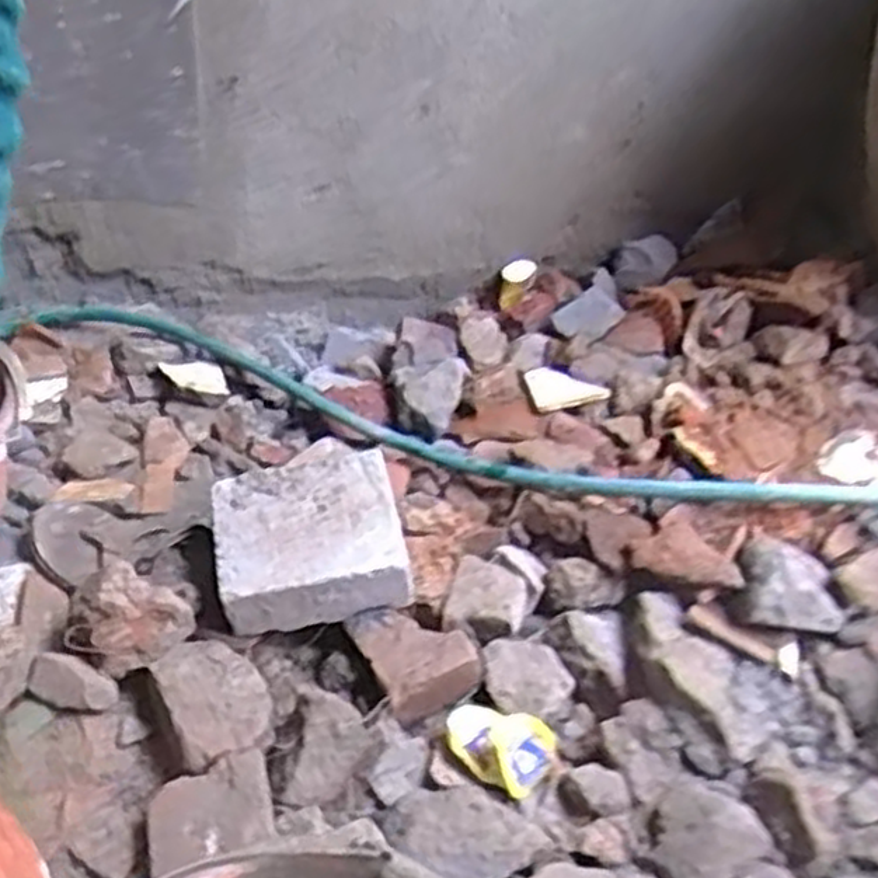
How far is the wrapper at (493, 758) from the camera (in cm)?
91.1
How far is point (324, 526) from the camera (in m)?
0.984
